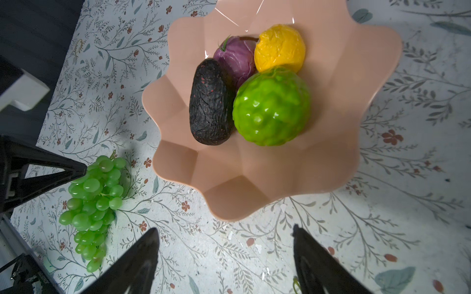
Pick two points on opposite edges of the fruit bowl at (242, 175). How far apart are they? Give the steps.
True size ~ 23.1 cm
Edge pixels: (169, 65), (358, 138)
Apparent size = sqrt((358 - 169)**2 + (138 - 65)**2) = 203 px
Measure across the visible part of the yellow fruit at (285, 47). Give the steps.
True size ~ 5.0 cm
Edge pixels: (255, 47), (305, 48)
Apparent size = sqrt((305 - 255)**2 + (48 - 47)**2) = 50 px
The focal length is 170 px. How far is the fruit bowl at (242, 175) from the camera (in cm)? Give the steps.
Depth = focal length * true size / apparent size = 170 * 23.1 / 203 = 19.3 cm
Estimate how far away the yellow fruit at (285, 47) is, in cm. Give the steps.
Depth = focal length * true size / apparent size = 170 * 5.0 / 50 = 17.0 cm
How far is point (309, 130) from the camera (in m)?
0.166
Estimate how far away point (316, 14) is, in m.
0.167
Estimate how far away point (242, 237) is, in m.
0.201
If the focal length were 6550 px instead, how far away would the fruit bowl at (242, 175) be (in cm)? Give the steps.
Depth = focal length * true size / apparent size = 6550 * 23.1 / 203 = 745.3 cm
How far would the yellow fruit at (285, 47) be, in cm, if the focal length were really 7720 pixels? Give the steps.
Depth = focal length * true size / apparent size = 7720 * 5.0 / 50 = 772.0 cm
